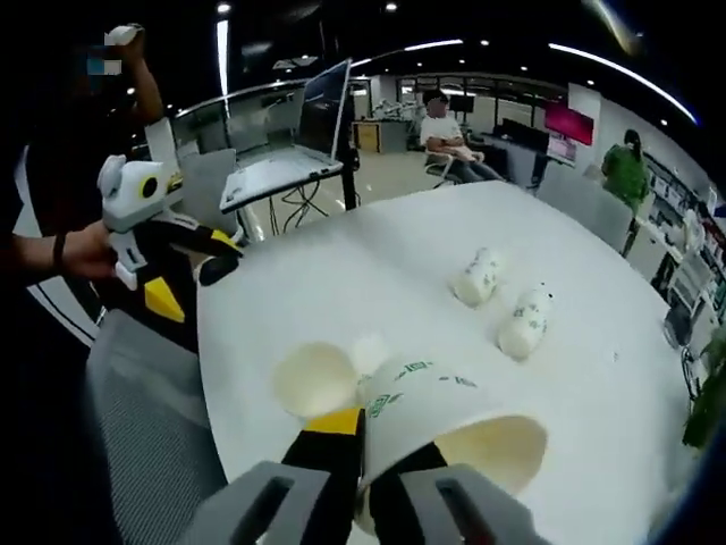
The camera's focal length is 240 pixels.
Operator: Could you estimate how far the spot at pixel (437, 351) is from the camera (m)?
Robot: 0.31 m
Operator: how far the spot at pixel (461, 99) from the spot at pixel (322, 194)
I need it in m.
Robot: 2.95 m
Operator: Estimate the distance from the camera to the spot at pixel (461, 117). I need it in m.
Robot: 3.85 m
